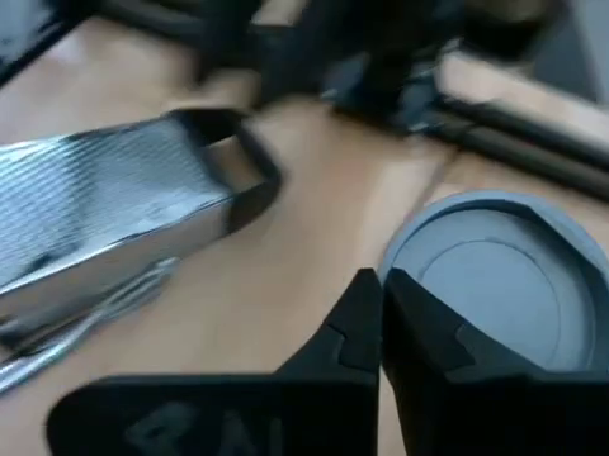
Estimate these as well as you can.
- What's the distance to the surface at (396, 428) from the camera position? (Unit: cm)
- about 27.0 cm
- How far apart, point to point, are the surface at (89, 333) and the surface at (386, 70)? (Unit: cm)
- about 36.7 cm
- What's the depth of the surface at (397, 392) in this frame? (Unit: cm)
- about 8.6 cm
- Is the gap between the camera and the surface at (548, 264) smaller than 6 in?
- yes
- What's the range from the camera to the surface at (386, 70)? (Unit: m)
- about 0.436 m
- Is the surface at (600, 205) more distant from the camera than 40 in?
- no
